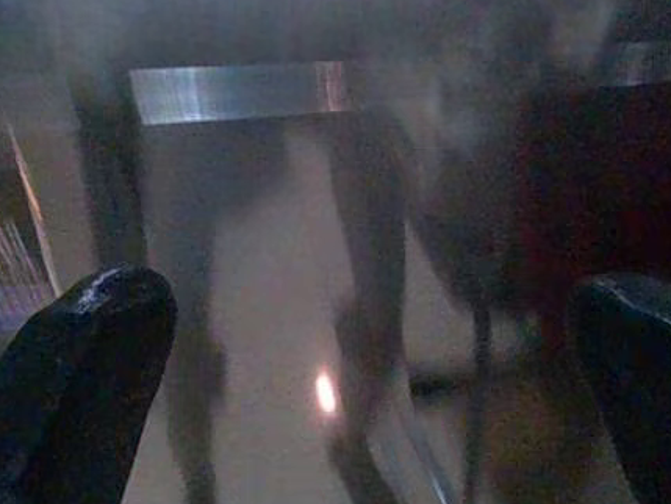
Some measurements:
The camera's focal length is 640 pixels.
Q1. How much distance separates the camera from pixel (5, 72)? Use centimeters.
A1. 16.8

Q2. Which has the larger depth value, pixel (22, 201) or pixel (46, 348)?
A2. pixel (22, 201)

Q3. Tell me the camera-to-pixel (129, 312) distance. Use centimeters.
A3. 8.3

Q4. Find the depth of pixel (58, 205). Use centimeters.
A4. 19.5

